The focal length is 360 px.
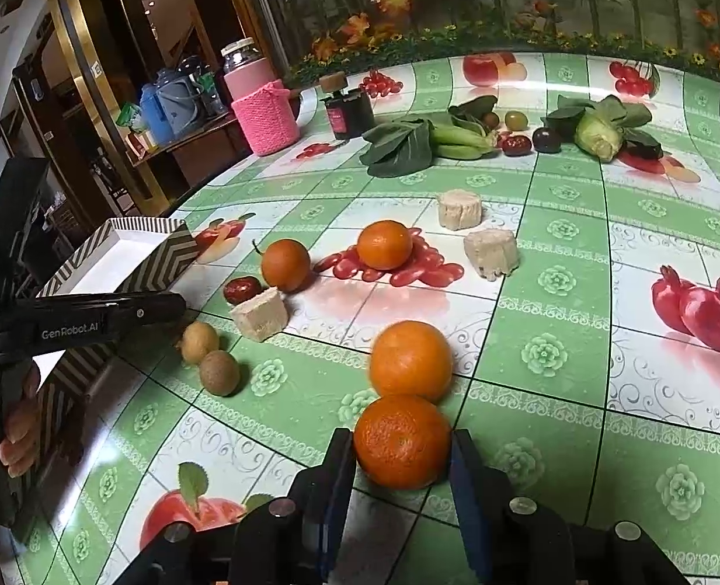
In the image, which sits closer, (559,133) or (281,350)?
(281,350)

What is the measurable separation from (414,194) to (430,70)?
331mm

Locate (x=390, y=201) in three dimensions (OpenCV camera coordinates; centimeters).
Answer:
(2.3, -7.2, 27.6)

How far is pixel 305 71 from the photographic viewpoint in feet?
4.17

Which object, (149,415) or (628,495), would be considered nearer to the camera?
(628,495)

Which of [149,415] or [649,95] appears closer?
[149,415]

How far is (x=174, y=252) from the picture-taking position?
0.954 ft

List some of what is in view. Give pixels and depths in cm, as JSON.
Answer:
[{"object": "tangerine", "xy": [403, 441], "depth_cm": 10.2}]

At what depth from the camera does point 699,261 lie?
148 mm

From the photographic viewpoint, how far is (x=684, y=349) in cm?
11.5

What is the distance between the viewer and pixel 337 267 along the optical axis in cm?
22.9

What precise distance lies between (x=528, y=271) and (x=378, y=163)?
204 millimetres

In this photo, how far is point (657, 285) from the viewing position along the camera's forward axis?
14.6 cm

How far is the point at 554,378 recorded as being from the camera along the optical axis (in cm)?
13.0

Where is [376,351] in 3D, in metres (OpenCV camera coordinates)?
(0.006, 0.022, 0.134)

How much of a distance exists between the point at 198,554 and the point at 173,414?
136 mm

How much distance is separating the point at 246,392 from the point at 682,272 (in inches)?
10.04

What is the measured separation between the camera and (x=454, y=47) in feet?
3.31
